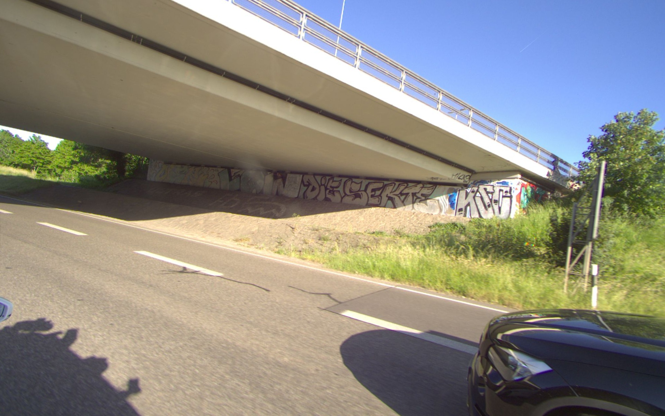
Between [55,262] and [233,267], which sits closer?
[55,262]

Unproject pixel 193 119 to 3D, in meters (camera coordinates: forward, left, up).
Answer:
(15.28, 6.29, 4.20)

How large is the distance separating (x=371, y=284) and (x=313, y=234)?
7.92 meters

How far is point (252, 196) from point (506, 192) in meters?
17.6

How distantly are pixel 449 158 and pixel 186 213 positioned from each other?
15.6 metres

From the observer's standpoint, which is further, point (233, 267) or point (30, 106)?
point (30, 106)

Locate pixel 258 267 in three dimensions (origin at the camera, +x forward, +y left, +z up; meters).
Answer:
(8.63, 1.90, -1.23)

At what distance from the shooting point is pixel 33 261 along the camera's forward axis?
6.37 meters

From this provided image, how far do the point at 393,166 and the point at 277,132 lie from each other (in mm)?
6504

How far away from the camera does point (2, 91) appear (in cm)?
1569

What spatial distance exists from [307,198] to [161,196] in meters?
13.8

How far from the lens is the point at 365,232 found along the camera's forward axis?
18988 millimetres

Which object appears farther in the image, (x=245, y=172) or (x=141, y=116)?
(x=245, y=172)

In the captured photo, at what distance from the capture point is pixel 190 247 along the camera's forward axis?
10713 mm

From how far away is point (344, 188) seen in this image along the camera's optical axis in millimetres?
23903

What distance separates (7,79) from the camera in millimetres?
13603

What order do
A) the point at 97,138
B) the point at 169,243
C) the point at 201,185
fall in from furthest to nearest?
the point at 201,185 → the point at 97,138 → the point at 169,243

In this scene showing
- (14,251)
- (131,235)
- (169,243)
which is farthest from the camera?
(131,235)

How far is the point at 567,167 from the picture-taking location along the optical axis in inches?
834

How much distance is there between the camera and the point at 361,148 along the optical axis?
15.7m

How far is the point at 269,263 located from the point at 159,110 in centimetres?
944

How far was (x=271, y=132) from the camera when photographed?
15.3m

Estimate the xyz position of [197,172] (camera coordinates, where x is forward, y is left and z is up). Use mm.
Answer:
(31845, 12687, 4047)
